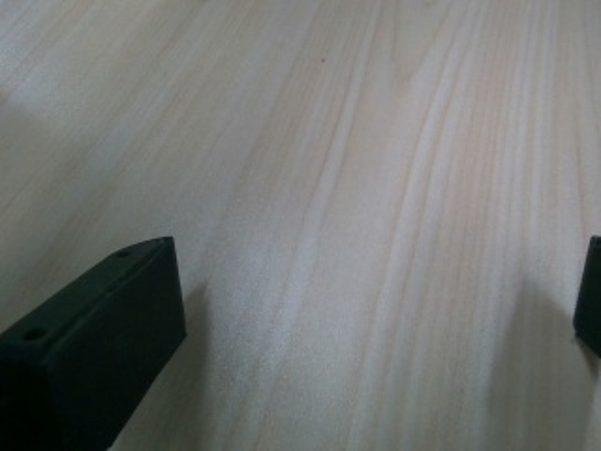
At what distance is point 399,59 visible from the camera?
0.139m

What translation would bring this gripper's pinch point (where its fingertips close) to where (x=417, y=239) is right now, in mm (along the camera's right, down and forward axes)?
(12, -4, -3)

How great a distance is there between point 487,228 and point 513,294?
0.019m

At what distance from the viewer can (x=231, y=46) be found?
0.146 m

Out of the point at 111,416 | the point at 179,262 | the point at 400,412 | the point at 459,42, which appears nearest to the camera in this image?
the point at 111,416

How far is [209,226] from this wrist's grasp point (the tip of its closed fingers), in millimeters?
45

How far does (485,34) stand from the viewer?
0.467 feet

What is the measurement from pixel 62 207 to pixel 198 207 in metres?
0.038

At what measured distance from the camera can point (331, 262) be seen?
10.7cm

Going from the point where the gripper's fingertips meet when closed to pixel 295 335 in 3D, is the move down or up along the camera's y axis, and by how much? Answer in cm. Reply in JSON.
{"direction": "down", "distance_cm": 1.9}

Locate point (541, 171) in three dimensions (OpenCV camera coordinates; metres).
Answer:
(0.072, -0.016, 0.116)

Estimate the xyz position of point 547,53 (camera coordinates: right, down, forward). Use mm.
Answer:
(88, -61, 137)

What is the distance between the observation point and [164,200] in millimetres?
119

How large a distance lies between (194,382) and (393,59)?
0.118m

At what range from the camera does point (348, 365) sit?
95mm

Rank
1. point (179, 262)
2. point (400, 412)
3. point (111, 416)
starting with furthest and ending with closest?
point (179, 262) → point (400, 412) → point (111, 416)

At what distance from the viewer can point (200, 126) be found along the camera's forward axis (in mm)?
130

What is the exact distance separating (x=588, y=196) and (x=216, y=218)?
107mm

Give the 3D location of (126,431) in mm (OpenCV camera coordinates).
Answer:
(-38, 45, 92)

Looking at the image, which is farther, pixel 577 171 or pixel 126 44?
pixel 126 44

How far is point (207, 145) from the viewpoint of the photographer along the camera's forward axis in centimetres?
12.7

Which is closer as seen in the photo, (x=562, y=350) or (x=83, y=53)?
(x=562, y=350)

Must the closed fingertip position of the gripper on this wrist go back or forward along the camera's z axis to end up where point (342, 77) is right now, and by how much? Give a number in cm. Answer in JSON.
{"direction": "forward", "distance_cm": 2.4}

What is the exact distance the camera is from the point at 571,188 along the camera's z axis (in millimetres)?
113

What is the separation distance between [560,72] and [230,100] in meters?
0.113

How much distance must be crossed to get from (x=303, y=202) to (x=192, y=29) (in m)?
0.083

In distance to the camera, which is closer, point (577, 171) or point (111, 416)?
point (111, 416)
